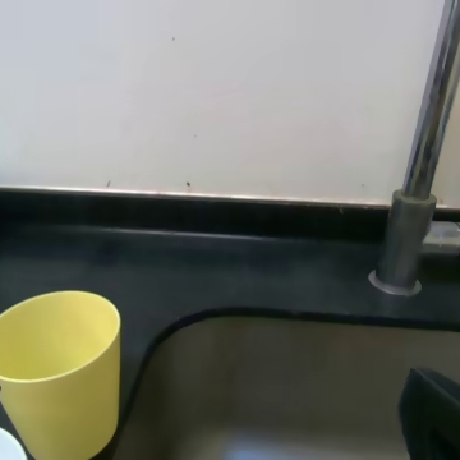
<question>How far forward, along the gripper's axis, is the faucet from the tips of the jaws?
Options: 56.4 cm | 26.5 cm | 12.5 cm</question>
<answer>26.5 cm</answer>
<question>Estimate the left/right move needed to align the gripper with the faucet.
Options: right by 19.4 cm | left by 19.4 cm</question>
<answer>right by 19.4 cm</answer>
